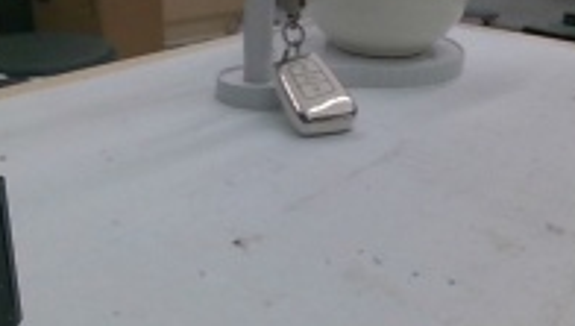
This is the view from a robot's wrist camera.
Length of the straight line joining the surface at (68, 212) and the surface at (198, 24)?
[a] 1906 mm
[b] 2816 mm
b
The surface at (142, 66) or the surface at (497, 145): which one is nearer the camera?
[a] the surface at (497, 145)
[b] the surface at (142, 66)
a
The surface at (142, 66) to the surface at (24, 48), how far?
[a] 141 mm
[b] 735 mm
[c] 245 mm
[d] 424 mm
b
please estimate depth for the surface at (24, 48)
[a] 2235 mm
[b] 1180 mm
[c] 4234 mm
b
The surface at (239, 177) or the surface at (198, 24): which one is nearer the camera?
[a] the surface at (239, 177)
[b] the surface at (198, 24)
a
